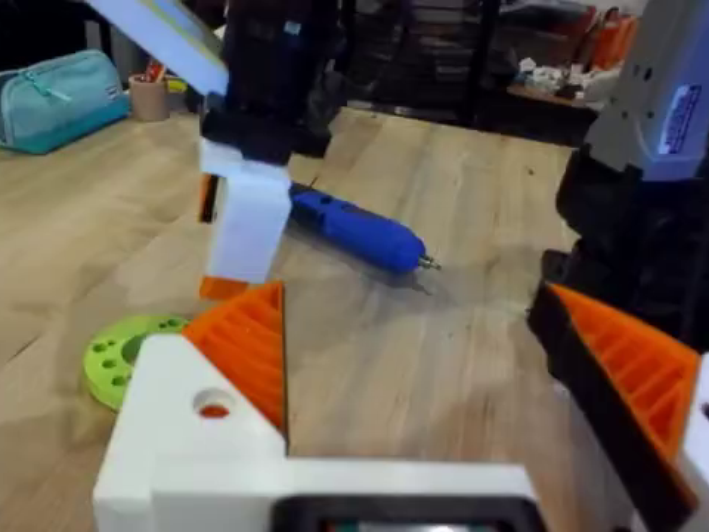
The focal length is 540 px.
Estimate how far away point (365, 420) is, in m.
0.380
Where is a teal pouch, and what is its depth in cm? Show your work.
Position in the image: (52, 96)
Edge pixels: (43, 61), (65, 144)
Size in the image = √((65 - 43)² + (144 - 61)²) = 86 px
Real size ≈ 11.1 cm
Depth = focal length × real size / size in the image = 540 × 11.1 / 86 = 69.7 cm
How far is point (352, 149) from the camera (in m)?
0.810
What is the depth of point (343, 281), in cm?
52.0
